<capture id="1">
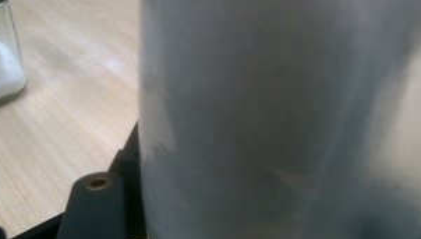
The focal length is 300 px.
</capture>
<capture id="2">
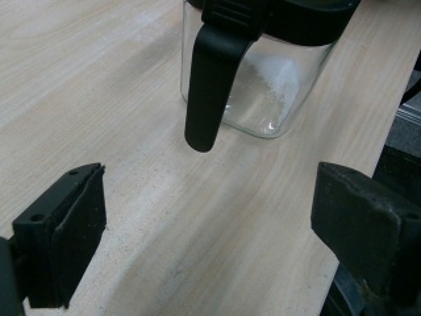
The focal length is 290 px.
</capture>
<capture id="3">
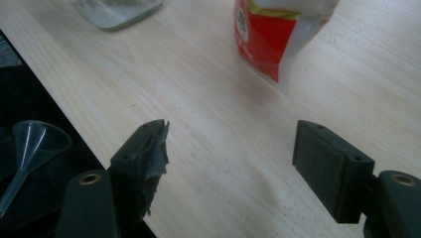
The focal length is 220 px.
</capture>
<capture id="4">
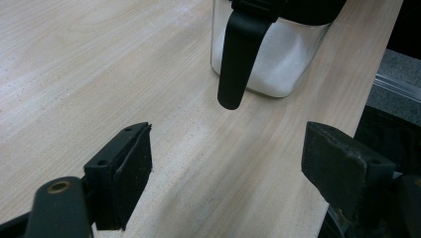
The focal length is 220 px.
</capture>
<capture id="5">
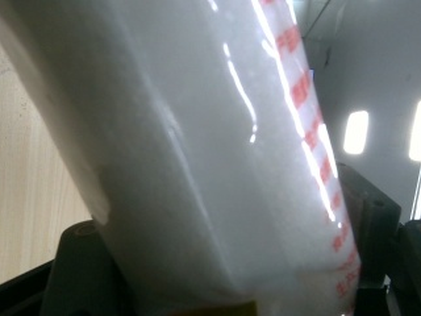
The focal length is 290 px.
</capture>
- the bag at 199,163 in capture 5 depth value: 5.4 centimeters.
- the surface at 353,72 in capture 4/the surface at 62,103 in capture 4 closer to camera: The surface at 62,103 in capture 4.
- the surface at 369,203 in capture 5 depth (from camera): 7.3 centimeters.
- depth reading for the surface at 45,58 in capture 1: 25.5 centimeters.
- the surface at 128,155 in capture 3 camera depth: 6.8 centimeters.
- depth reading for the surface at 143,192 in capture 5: 5.5 centimeters.
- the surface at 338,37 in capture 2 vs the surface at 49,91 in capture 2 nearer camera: The surface at 338,37 in capture 2.
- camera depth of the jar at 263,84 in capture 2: 14.3 centimeters.
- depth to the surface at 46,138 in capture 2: 15.9 centimeters.
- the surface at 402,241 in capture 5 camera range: 6.8 centimeters.
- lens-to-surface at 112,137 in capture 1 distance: 19.7 centimeters.
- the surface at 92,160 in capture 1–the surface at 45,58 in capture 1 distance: 13.0 centimeters.
